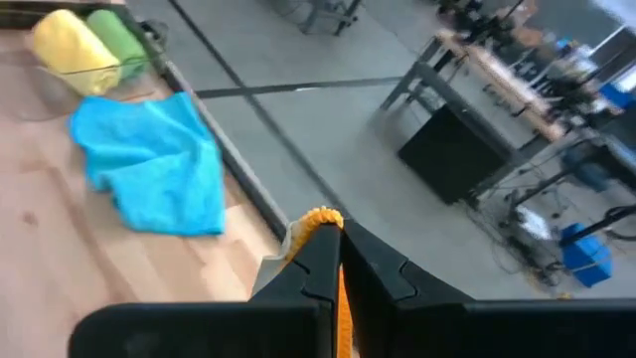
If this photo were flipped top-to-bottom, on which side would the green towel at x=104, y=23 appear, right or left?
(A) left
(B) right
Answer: (A) left
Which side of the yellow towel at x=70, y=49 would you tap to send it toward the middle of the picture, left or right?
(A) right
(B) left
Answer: (B) left
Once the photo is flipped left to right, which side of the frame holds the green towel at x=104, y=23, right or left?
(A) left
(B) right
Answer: (B) right
